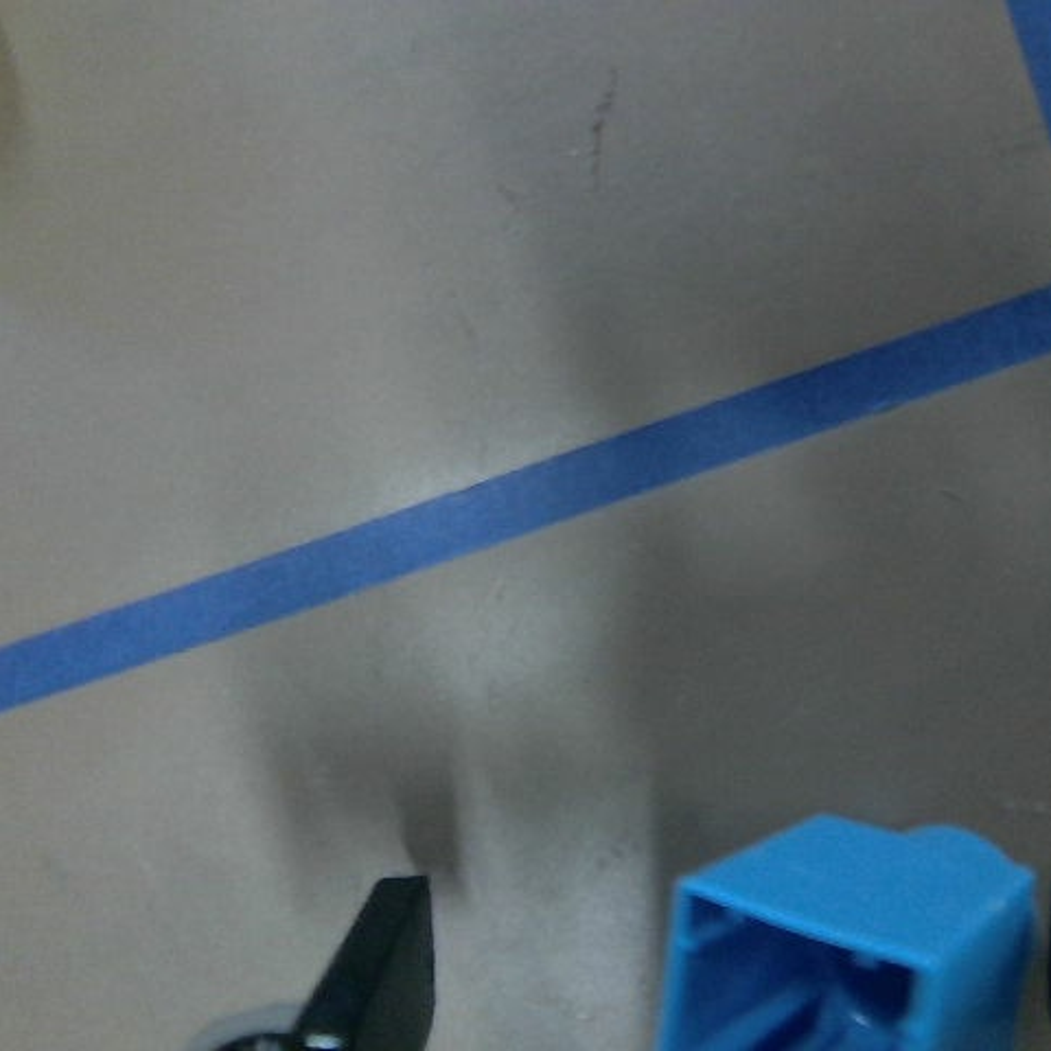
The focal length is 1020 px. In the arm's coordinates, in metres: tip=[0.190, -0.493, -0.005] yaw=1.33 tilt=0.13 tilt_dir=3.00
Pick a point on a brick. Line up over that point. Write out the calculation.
Brick: at (848, 931)
Where the gripper would land: (748, 893)
Gap right in the image ≈ 0.011 m
Gap up in the image ≈ 0.004 m
Image right, in the arm's axes = (cos(yaw), sin(yaw)) = (cos(1.33), sin(1.33)) = (0.238, 0.971)
Image up, in the arm's axes = (-sin(yaw), cos(yaw)) = (-0.971, 0.238)
Move = gap right × image right + gap up × image up = 0.011 × (0.238, 0.971) + 0.004 × (-0.971, 0.238) = (-0.001, 0.012) m
Target = tip + move = (0.190, -0.493) + (-0.001, 0.012) = (0.189, -0.481) m
Length of the move = √((-0.001)² + 0.012²) = 0.012 m
Lined up before the move (within 0.02 m)? 0.012 < 0.02, so yes
